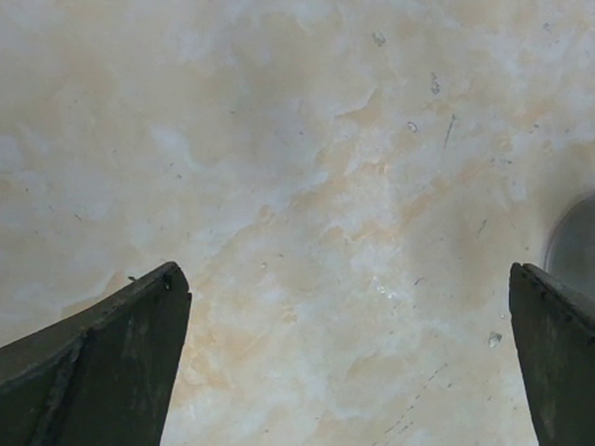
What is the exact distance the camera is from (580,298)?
0.114 metres

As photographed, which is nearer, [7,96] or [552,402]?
[552,402]

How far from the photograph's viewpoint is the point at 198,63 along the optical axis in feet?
0.855

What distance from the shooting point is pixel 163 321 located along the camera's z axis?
0.132 meters

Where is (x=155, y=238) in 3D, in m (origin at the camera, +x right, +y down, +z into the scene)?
(-0.063, 0.007, 0.264)

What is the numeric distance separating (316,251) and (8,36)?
0.526 ft

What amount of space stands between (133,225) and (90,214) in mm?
18

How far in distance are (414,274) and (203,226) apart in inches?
4.42

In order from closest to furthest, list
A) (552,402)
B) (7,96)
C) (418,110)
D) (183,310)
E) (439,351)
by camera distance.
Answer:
1. (552,402)
2. (183,310)
3. (7,96)
4. (418,110)
5. (439,351)

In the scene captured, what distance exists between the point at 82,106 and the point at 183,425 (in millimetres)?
150

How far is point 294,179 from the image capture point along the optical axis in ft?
0.916

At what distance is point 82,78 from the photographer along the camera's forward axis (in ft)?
0.816

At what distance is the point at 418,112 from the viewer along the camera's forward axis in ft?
0.961

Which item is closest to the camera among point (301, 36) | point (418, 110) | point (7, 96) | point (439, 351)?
point (7, 96)

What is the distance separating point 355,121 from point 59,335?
20.8 centimetres

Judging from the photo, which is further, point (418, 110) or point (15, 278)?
point (418, 110)

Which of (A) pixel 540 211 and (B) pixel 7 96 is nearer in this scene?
(B) pixel 7 96

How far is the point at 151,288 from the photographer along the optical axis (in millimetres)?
126

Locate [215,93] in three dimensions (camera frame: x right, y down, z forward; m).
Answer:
(-0.036, -0.059, 0.264)

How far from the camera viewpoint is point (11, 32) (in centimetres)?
24.0

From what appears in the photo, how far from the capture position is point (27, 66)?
24.3 centimetres

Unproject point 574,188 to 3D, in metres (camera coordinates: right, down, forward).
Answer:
(0.162, -0.020, 0.326)

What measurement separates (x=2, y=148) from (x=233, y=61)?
10.2 cm
